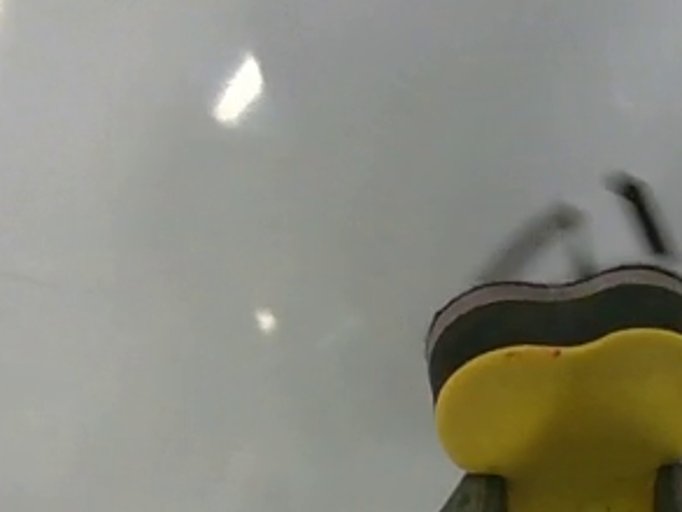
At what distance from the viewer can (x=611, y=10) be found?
121 mm

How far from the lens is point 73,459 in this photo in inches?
6.97

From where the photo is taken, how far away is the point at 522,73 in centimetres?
12.8

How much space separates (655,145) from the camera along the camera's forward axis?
129 millimetres

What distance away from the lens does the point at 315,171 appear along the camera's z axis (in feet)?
0.466

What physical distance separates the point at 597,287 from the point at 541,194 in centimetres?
1.5

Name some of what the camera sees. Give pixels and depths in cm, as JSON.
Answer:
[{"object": "yellow eraser", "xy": [576, 387], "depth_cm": 12.9}]

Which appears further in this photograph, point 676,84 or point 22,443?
point 22,443

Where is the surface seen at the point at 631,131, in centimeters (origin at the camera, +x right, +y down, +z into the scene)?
(3.8, -1.7, 12.9)

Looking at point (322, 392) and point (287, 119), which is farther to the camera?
point (322, 392)

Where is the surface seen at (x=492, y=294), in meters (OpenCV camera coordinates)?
(0.021, 0.005, 0.141)

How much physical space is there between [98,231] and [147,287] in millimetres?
10

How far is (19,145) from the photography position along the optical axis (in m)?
0.150

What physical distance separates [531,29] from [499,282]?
38 mm

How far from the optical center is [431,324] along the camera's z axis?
14.9 cm

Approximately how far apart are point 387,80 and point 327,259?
0.029 meters

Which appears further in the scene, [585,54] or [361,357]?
[361,357]

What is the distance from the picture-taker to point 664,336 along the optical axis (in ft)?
0.412
